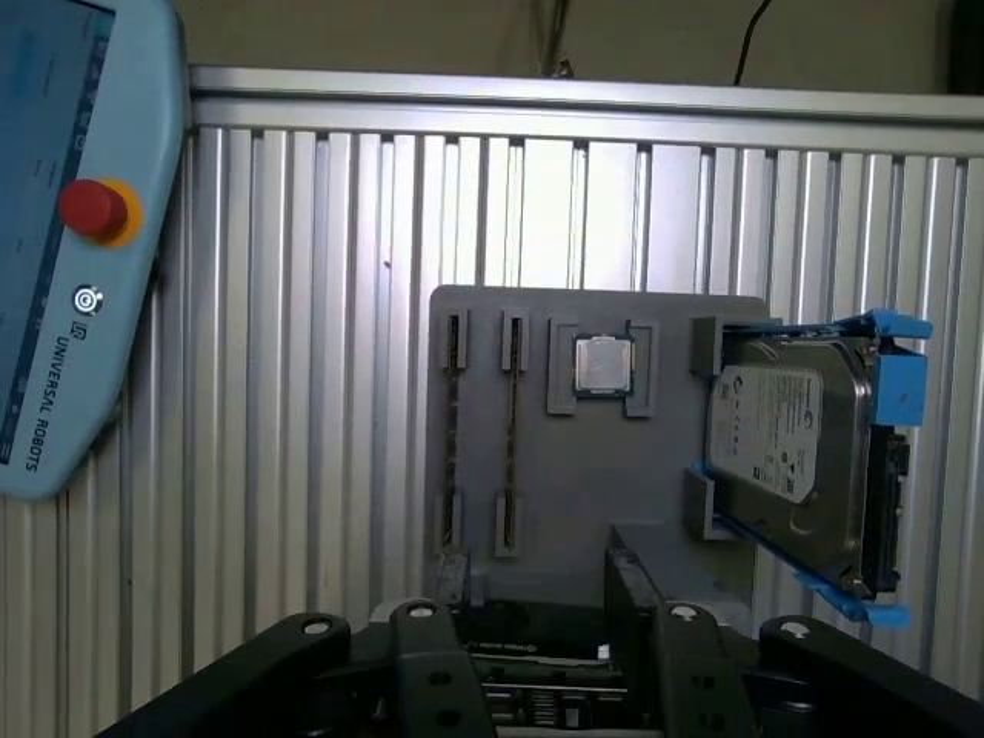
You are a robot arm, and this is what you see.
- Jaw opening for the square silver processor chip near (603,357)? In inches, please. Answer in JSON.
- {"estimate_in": 1.3}
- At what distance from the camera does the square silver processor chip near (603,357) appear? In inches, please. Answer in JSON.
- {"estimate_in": 14.1}
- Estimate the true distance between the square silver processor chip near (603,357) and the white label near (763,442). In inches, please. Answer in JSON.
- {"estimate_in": 4.0}
